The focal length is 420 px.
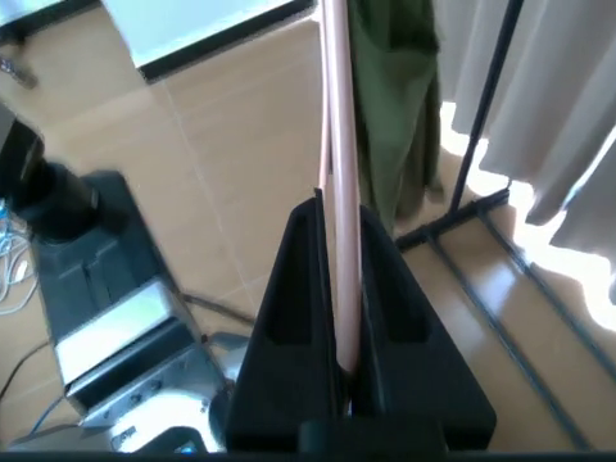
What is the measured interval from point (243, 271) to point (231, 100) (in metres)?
0.710

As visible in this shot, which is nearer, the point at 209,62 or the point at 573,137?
the point at 573,137

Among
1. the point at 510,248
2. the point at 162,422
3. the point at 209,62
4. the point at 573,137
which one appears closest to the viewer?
the point at 162,422

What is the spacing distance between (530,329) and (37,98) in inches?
83.71

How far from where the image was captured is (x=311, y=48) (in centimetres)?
161.5

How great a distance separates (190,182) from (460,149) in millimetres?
877

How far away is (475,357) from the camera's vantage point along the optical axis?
99.5 centimetres

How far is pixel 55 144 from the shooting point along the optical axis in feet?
5.526

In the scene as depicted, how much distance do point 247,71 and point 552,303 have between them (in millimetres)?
1315

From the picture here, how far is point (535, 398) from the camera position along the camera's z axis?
36.33 inches

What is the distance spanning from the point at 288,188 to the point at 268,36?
0.758 metres

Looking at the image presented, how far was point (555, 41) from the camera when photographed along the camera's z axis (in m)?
0.777

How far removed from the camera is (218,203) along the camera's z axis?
136.5cm

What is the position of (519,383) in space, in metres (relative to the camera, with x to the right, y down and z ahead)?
(0.477, 0.344, 0.943)

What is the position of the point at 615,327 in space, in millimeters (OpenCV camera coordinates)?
(702, 222, 954)

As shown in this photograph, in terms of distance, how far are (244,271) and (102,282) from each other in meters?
0.756

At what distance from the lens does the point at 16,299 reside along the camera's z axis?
4.293 feet

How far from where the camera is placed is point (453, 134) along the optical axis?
122.9cm

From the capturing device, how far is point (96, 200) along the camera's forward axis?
0.518 metres

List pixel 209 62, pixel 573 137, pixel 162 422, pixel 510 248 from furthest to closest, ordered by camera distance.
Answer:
pixel 209 62 > pixel 510 248 > pixel 573 137 > pixel 162 422

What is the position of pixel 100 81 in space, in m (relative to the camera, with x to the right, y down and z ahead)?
(-0.909, -0.656, 1.810)

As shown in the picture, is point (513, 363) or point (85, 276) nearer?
point (85, 276)

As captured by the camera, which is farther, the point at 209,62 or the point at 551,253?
the point at 209,62
